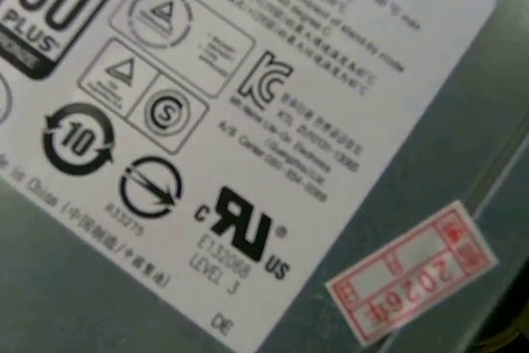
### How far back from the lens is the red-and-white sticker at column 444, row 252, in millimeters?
Approximately 36 mm.

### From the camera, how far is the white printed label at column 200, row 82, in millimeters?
About 37 mm.

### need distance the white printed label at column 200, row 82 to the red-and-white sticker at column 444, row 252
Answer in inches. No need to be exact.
roughly 1 in

